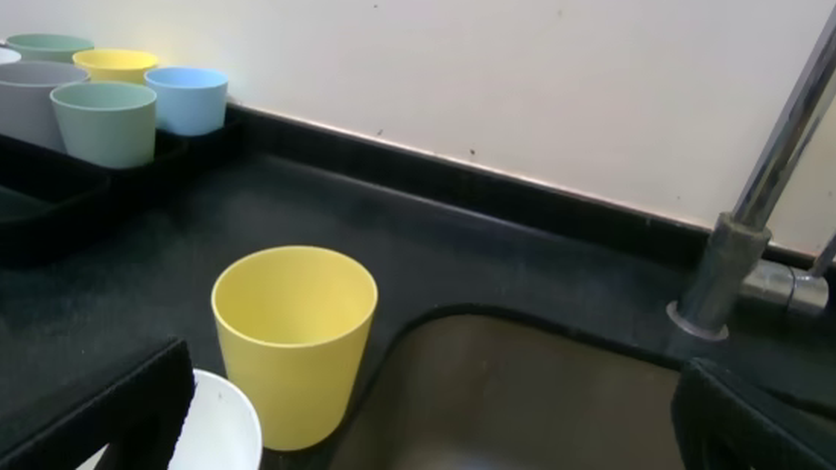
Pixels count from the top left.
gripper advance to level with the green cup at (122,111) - 304 mm.
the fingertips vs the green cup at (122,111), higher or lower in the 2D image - Lower.
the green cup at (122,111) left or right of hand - Left.
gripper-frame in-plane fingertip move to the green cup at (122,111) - Left by 254 mm; down by 51 mm.
